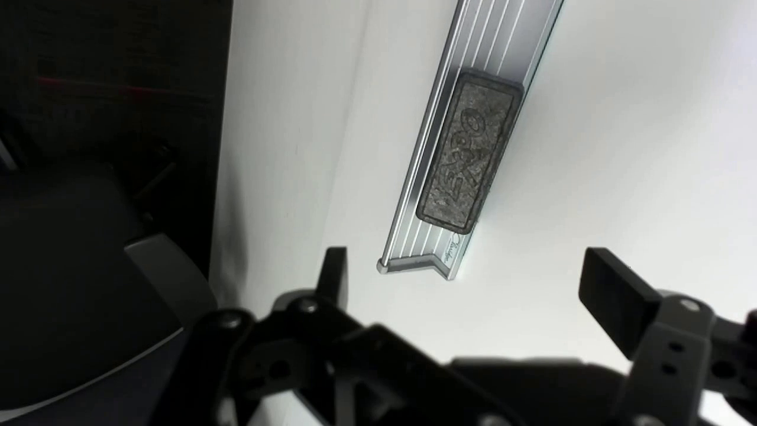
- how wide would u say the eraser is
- 0.052m.
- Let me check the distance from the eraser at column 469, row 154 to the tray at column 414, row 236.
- 0.106m.
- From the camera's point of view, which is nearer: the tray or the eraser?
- The eraser.
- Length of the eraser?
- 0.127m.
